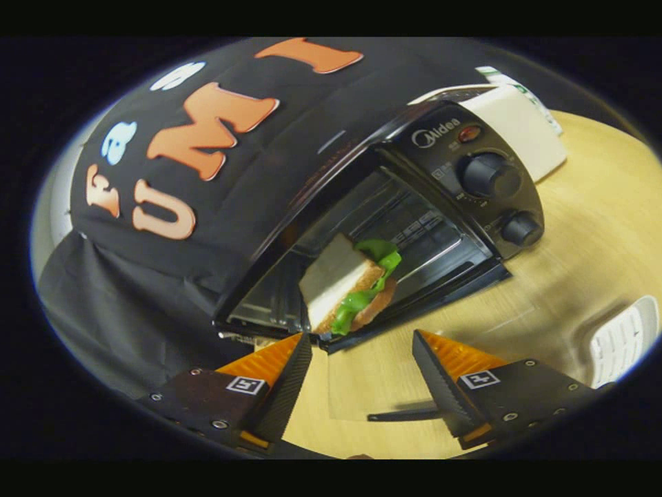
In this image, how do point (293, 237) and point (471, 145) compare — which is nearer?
point (471, 145)

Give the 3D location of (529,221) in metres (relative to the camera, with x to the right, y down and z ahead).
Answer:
(0.146, -0.025, 0.119)

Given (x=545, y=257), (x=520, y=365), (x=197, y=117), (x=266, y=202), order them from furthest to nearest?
(x=266, y=202) > (x=197, y=117) > (x=545, y=257) > (x=520, y=365)

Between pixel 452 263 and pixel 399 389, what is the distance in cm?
18.0

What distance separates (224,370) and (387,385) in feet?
0.723

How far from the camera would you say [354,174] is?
0.125 m

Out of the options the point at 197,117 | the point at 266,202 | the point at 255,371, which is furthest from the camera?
the point at 266,202

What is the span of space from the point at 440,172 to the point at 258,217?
659mm

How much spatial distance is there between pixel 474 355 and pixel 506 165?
0.126m

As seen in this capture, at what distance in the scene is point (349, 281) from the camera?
0.700 feet

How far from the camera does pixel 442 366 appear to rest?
0.267ft

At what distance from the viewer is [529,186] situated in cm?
11.3

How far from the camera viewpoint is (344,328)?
20.4 centimetres

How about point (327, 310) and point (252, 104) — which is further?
point (252, 104)

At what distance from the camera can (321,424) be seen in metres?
0.261

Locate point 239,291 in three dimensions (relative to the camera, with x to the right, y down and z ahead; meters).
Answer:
(-0.093, 0.048, 0.212)

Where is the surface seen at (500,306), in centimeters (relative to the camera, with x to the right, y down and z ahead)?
(16.2, 6.4, 16.6)

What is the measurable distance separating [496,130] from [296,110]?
0.450 metres

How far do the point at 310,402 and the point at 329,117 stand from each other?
0.691m

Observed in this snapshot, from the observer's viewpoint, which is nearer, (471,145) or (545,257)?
(471,145)

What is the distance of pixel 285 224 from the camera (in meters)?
0.154

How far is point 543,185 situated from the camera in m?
0.164

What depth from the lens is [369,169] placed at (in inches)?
4.81
